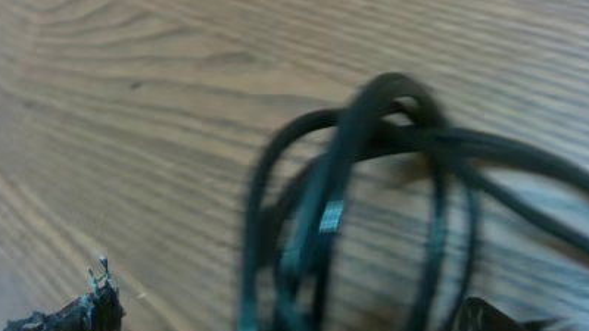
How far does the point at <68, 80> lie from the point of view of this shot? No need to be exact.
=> Estimated at 28 cm.
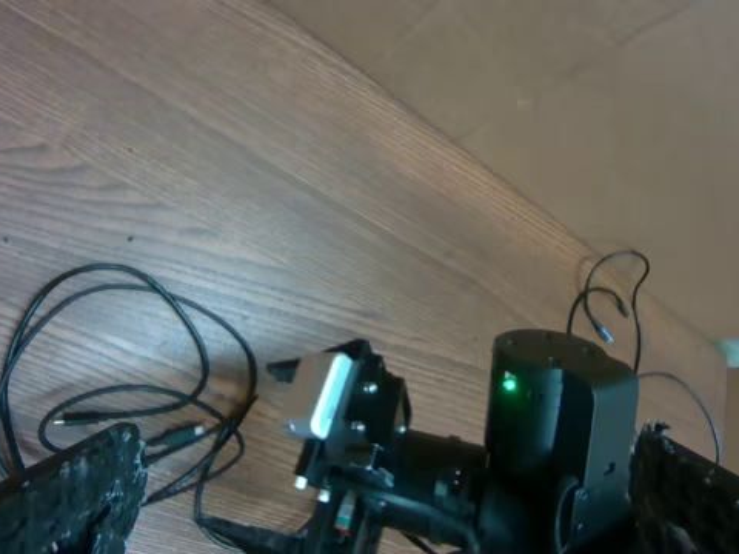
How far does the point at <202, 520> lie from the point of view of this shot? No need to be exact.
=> Estimated at 42 cm.
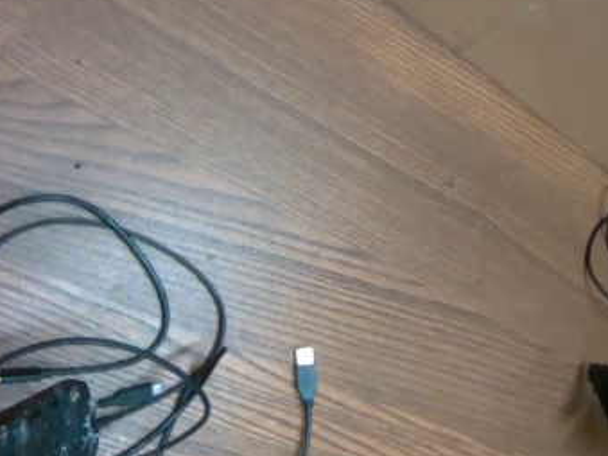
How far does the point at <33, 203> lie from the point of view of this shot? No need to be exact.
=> Estimated at 43 cm.
